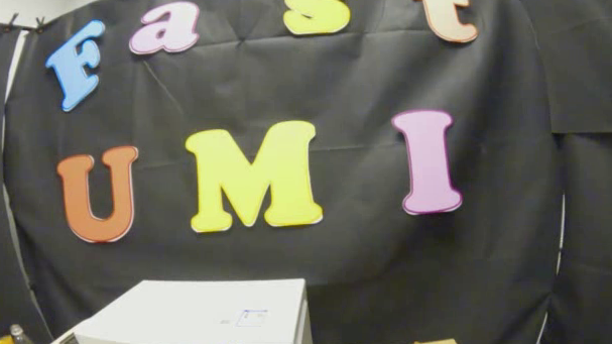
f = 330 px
Distance of the spot at (150, 70) from the lens?
Roughly 840 mm from the viewpoint.
Tell me the distance between the spot at (294, 205) and the spot at (354, 15).
Estimated: 658 mm.
Is the spot at (427, 40) more than 500 mm from where the picture was taken? Reply YES or NO.
YES
